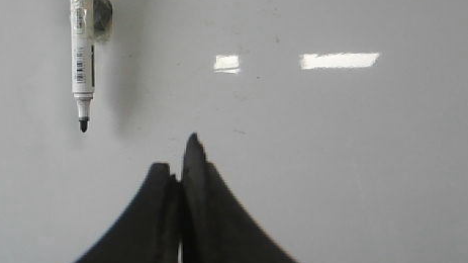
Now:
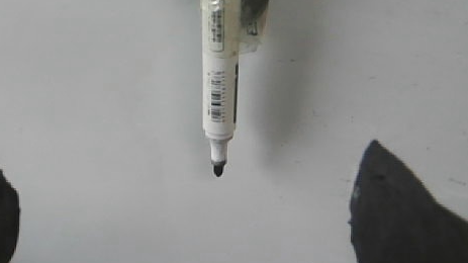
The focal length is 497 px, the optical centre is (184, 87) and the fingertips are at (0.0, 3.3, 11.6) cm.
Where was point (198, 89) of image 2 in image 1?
[68, 78]
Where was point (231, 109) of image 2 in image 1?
[90, 75]
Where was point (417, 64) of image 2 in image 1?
[202, 54]
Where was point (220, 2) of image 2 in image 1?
[80, 3]
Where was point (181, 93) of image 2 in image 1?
[59, 83]
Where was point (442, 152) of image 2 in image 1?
[226, 111]
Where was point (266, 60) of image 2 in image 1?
[114, 57]
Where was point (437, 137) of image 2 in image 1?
[221, 101]
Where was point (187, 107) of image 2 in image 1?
[63, 93]
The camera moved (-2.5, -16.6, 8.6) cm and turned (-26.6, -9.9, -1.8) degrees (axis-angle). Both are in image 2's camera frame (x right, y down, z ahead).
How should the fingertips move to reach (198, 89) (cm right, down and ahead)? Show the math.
Same point in image 1: (68, 78)
Lens distortion: small
With the camera's turn undone = (68, 78) rotated by (26.6, 9.9, 1.8) degrees = (153, -173)
Shift in y = -173 − 89 = -262 px
Pixels from centre = -173 − 87 = -260 px
Depth = (focal length × move down − pixels from centre × move ahead) / shift = (497 × (-16.6) − (-260) × 8.6) / (-262) = (-8250.2 − (-2236)) / (-262) = -6014.2 / (-262) = 23.0 cm
Right of the camera = (x − centre x) × depth / focal length = (198 − 184) × 23.0 / 497 = 0.6 cm
Down from the camera = (y − centre y) × depth / focal length = (89 − 87) × 23.0 / 497 = 0.1 cm
From the fingertips = (right, down, depth) − fingertips = (0.6, 0.1, 23.0) − (0.0, 3.3, 11.6) = (0.6, -3.2, 11.4) cm
Between the fingers? no
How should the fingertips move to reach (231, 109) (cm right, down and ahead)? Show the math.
Same point in image 1: (90, 75)
Lens distortion: small
With the camera's turn undone = (90, 75) rotated by (26.6, 9.9, 1.8) degrees = (176, -177)
Shift in y = -177 − 109 = -286 px
Pixels from centre = -177 − 87 = -264 px
Depth = (focal length × move down − pixels from centre × move ahead) / shift = (497 × (-16.6) − (-264) × 8.6) / (-286) = (-8250.2 − (-2270.4)) / (-286) = -5979.8 / (-286) = 20.9 cm
Right of the camera = (x − centre x) × depth / focal length = (231 − 184) × 20.9 / 497 = 2.0 cm
Down from the camera = (y − centre y) × depth / focal length = (109 − 87) × 20.9 / 497 = 0.9 cm
From the fingertips = (right, down, depth) − fingertips = (2.0, 0.9, 20.9) − (0.0, 3.3, 11.6) = (2.0, -2.4, 9.3) cm
Between the fingers? no
